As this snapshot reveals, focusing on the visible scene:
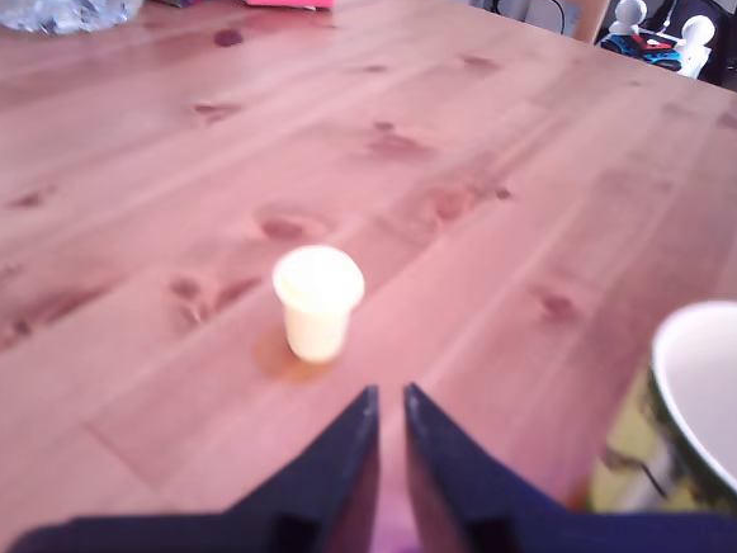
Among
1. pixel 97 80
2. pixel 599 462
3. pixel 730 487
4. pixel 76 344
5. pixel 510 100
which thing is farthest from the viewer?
pixel 510 100

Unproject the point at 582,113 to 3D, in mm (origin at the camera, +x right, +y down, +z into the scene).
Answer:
(179, -136, 481)

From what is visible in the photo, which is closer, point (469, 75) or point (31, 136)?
point (31, 136)

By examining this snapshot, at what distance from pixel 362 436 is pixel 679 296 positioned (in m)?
0.274

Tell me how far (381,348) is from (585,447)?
0.094 metres

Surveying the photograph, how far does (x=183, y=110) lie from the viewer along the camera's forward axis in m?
0.405

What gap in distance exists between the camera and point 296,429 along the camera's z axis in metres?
0.224

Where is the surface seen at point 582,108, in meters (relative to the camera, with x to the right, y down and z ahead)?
(0.183, -0.143, 0.491)

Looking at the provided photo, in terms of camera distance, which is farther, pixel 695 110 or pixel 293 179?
pixel 695 110

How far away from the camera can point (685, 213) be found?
0.379m

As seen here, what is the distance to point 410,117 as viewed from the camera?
0.440m

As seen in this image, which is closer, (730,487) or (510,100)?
(730,487)

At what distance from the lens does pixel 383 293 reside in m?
0.288

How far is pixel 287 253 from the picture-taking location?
0.303 meters

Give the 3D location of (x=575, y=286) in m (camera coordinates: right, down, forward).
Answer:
(0.112, 0.005, 0.311)

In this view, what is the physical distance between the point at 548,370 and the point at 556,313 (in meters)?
0.040

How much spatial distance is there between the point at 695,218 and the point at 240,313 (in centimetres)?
29.9

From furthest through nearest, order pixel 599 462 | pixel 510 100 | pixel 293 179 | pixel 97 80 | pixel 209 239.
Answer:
pixel 510 100
pixel 97 80
pixel 293 179
pixel 209 239
pixel 599 462

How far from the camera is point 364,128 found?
1.368 feet

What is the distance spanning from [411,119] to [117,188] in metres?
0.218

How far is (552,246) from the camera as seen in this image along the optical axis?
0.335 m

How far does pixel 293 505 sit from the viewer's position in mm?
79

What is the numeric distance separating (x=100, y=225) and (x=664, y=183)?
1.202 feet
